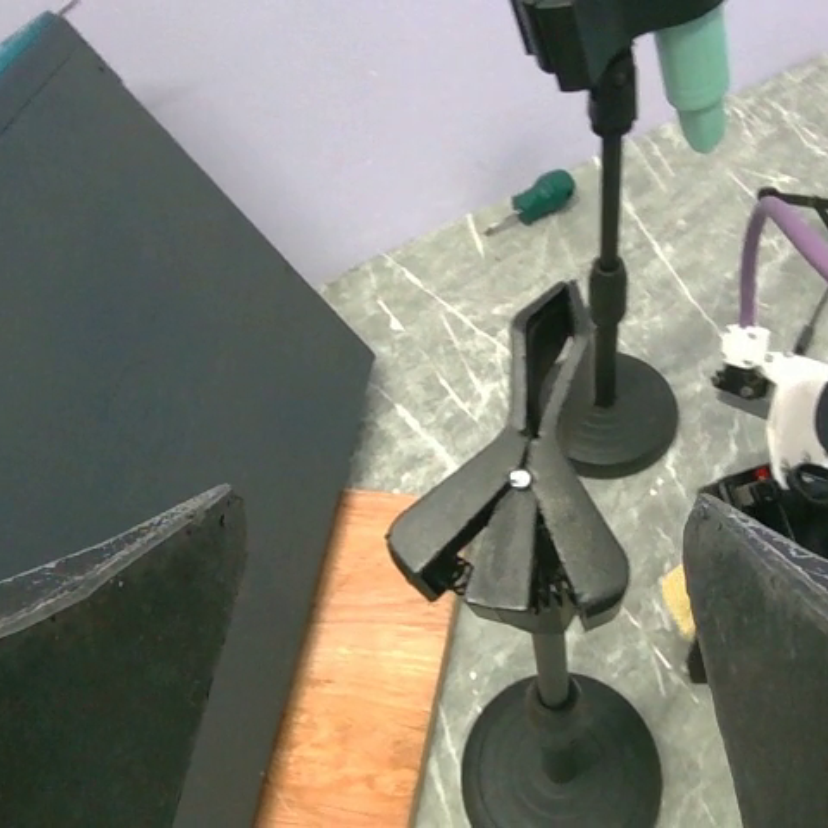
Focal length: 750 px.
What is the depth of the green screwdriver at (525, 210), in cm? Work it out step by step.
True span ~ 8.8 cm
Edge pixels: (494, 234), (572, 176)
Apparent span = sqrt((572 - 494)**2 + (234 - 176)**2) = 97 px
Depth = focal length * true span / apparent span = 750 * 8.8 / 97 = 68.0 cm
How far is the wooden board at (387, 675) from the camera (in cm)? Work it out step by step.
True span ~ 8.3 cm
Edge pixels: (305, 653), (434, 688)
Apparent span = sqrt((434 - 305)**2 + (688 - 653)**2) = 134 px
Depth = focal length * true span / apparent span = 750 * 8.3 / 134 = 46.5 cm
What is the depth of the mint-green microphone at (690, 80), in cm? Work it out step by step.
True span ~ 3.1 cm
Edge pixels: (664, 83), (728, 78)
Apparent span = sqrt((728 - 664)**2 + (83 - 78)**2) = 64 px
Depth = focal length * true span / apparent span = 750 * 3.1 / 64 = 36.3 cm
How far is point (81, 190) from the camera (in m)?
0.370
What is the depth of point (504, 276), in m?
0.660
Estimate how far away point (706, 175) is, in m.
0.723
